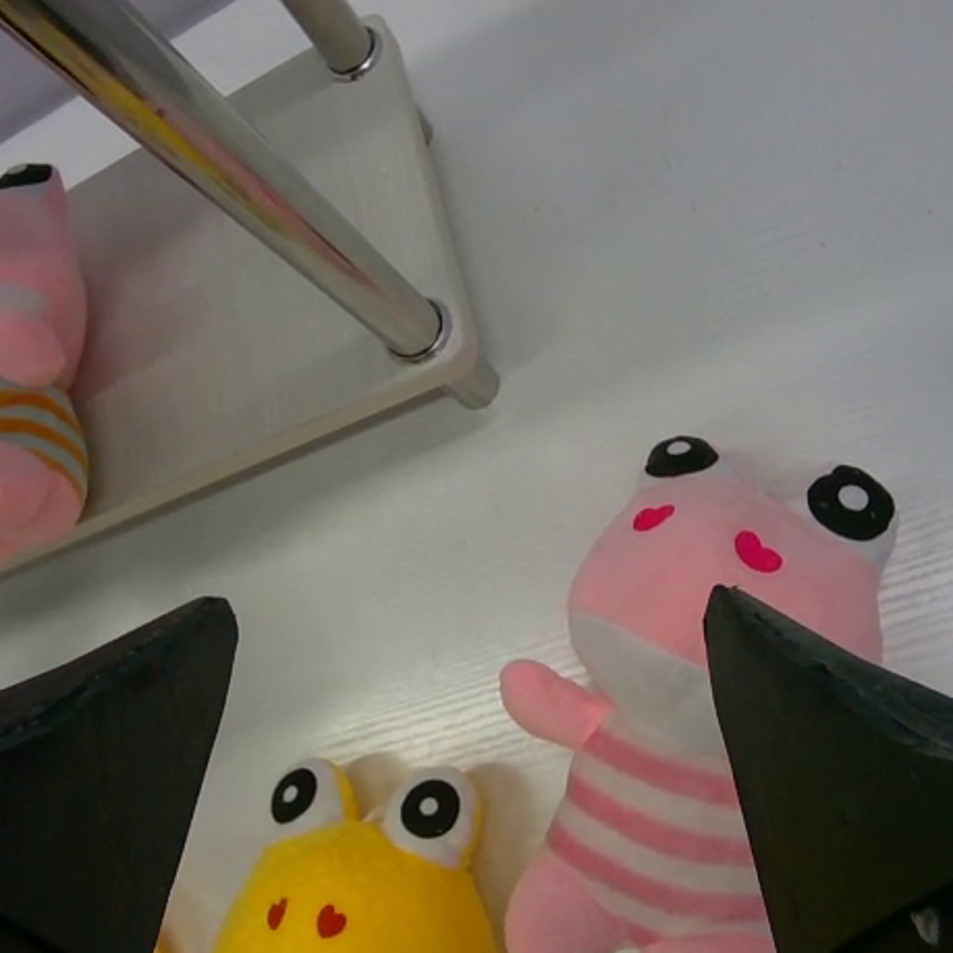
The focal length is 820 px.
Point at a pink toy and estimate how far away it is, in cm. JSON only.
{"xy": [642, 866], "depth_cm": 26.6}
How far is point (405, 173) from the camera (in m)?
0.37
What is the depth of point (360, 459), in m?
0.42
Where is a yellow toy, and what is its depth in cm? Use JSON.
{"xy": [356, 908], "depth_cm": 29.0}
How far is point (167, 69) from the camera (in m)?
0.20
